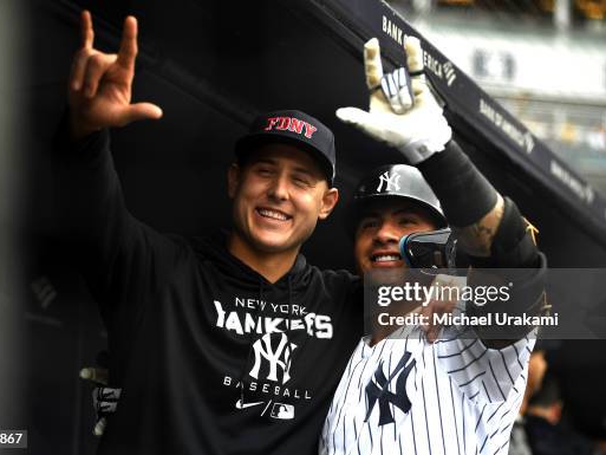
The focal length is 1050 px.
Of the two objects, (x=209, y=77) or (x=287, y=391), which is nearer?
(x=287, y=391)

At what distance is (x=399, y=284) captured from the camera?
258 centimetres

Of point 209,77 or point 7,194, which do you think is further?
point 209,77

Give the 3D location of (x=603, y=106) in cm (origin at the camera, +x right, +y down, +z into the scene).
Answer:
(521, -209, 1830)

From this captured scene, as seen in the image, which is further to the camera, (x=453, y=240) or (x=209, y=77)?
(x=209, y=77)

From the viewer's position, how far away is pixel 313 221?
8.41 feet

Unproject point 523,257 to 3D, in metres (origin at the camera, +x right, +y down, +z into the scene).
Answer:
(0.47, 0.06, 2.24)

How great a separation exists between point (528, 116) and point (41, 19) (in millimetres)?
15232

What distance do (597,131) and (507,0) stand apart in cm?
575

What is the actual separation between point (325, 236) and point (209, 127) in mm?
512

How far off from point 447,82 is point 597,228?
1.29 metres

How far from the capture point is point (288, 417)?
2.40 m

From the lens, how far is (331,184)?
2680mm

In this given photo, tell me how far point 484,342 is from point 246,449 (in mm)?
577

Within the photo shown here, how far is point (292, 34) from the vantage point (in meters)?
2.63

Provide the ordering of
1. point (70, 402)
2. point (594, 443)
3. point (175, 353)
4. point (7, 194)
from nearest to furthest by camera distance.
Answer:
point (7, 194) → point (175, 353) → point (70, 402) → point (594, 443)

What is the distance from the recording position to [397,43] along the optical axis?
2772 millimetres

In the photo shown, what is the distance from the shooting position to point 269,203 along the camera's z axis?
249 centimetres

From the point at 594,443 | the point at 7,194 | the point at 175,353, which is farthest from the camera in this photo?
the point at 594,443

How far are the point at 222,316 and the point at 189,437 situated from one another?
0.29 metres

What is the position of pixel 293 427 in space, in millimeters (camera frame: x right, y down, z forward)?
(-22, 455, 2396)

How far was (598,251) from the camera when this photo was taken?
4.15 metres

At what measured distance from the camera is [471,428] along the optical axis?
239cm
